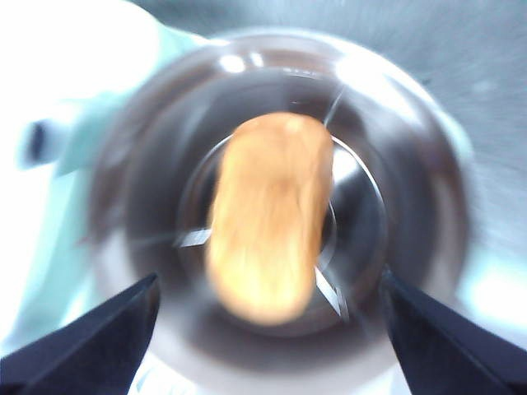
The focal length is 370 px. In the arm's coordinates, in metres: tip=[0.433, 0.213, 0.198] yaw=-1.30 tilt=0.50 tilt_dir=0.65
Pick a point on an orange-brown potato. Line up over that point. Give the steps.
Orange-brown potato: at (271, 215)
Where the gripper would land: (285, 275)
Gap right in the picture ≈ -0.006 m
Gap up in the picture ≈ 0.024 m
Picture right, in the arm's axes = (cos(yaw), sin(yaw)) = (cos(-1.30), sin(-1.30)) = (0.267, -0.964)
Picture up, in the arm's axes = (-sin(yaw), cos(yaw)) = (0.964, 0.267)
Move = gap right · picture right + gap up · picture up = -0.006 · (0.267, -0.964) + 0.024 · (0.964, 0.267) = (0.022, 0.012) m
Target = tip + move = (0.433, 0.213) + (0.022, 0.012) = (0.455, 0.225) m
Distance to move = √(0.022² + 0.012²) = 0.025 m
Already lined up (within 0.02 m)? 0.025 ≥ 0.02, so no
